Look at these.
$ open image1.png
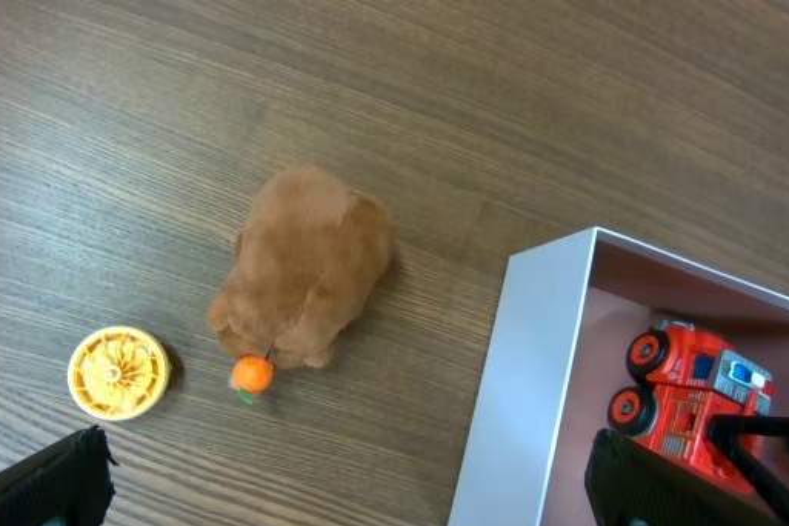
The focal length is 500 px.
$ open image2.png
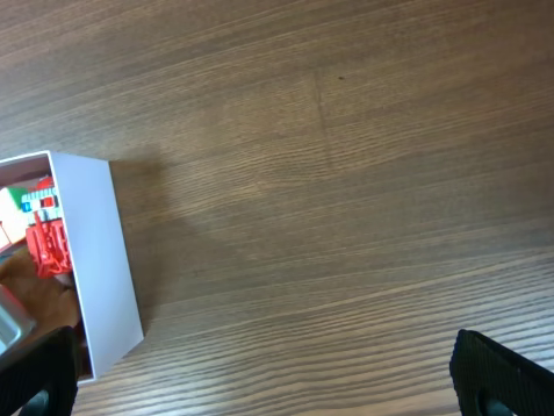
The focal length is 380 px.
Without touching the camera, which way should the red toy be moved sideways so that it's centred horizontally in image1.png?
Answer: Left.
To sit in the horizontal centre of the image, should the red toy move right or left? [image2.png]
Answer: Right.
